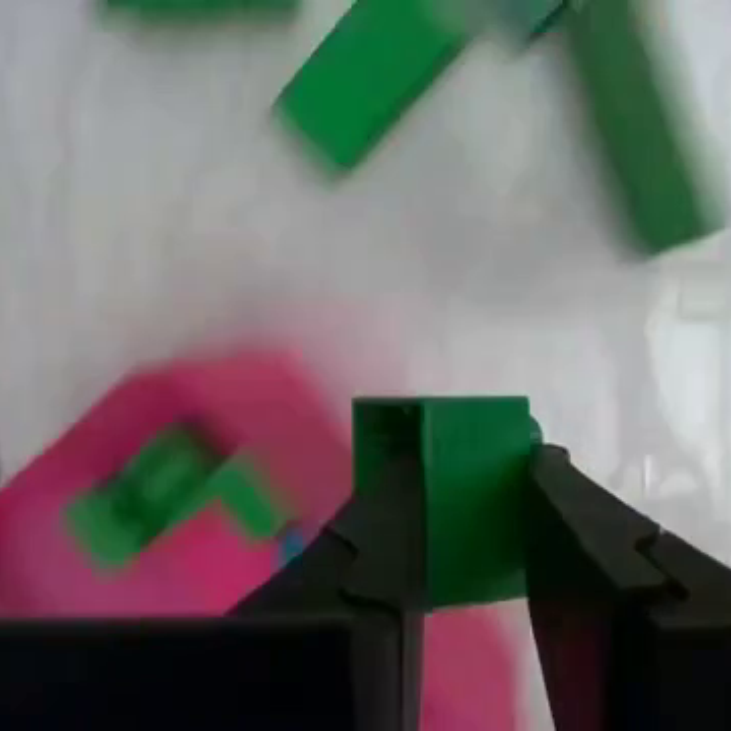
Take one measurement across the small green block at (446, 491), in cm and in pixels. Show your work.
Physical size ≈ 2.8 cm
Edges: (446, 399), (446, 604)
Size in pixels = 604 - 399 = 205 px
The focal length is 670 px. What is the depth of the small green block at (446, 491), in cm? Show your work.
Distance = focal length · physical size / size in pixels = 670 · 2.8 / 205 = 9.2 cm
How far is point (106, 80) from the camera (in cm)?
23.1
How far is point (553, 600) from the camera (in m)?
0.084
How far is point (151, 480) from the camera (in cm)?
24.5
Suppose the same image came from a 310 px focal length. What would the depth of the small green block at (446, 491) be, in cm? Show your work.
Distance = focal length · physical size / size in pixels = 310 · 2.8 / 205 = 4.2 cm
